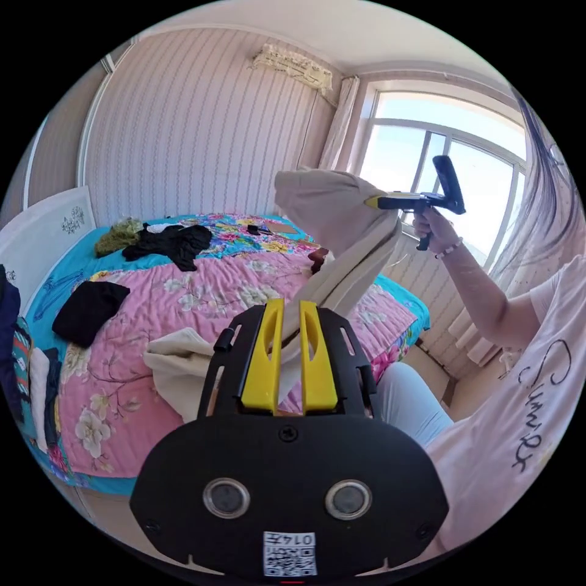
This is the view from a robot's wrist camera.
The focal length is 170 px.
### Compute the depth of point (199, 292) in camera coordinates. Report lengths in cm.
79 cm.

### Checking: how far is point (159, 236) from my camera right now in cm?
111 cm.

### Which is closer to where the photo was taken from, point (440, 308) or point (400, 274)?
Point (440, 308).

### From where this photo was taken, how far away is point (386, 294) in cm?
123 cm.

